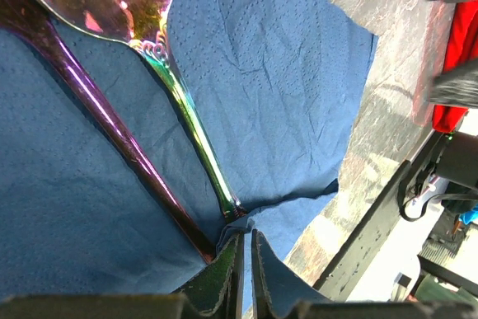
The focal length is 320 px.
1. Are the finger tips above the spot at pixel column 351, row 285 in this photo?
Yes
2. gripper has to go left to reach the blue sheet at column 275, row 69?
No
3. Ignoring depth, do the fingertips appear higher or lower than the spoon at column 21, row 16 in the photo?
Lower
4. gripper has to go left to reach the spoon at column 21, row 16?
Yes
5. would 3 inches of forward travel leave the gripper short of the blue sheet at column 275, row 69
No
